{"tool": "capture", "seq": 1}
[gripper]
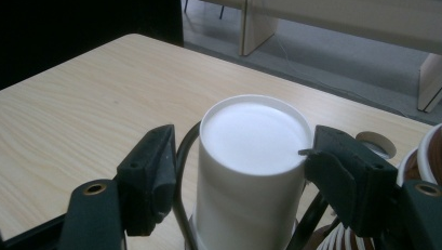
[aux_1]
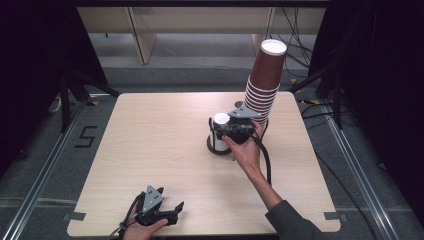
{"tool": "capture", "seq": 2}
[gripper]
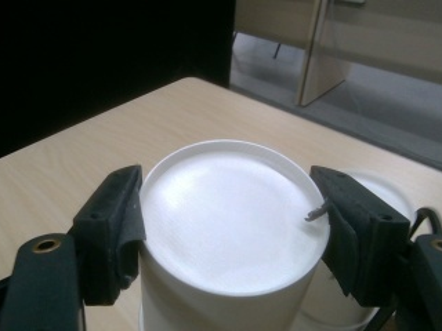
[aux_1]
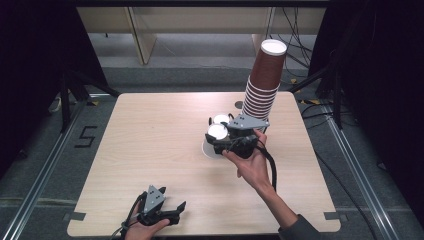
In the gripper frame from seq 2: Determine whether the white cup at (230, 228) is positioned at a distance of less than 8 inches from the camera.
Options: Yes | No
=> Yes
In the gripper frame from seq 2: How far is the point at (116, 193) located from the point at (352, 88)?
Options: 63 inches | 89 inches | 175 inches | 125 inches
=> 89 inches
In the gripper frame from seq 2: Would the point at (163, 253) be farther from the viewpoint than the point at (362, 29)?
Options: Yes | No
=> No
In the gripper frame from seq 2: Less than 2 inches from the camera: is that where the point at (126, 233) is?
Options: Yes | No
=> No
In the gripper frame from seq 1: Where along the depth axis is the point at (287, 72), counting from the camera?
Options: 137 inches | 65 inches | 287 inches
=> 65 inches
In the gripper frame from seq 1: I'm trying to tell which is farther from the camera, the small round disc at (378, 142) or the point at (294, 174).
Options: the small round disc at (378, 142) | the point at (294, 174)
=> the small round disc at (378, 142)
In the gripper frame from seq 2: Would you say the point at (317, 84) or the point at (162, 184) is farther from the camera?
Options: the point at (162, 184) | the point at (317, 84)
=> the point at (317, 84)
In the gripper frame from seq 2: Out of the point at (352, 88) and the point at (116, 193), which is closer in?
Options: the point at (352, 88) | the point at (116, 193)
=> the point at (116, 193)
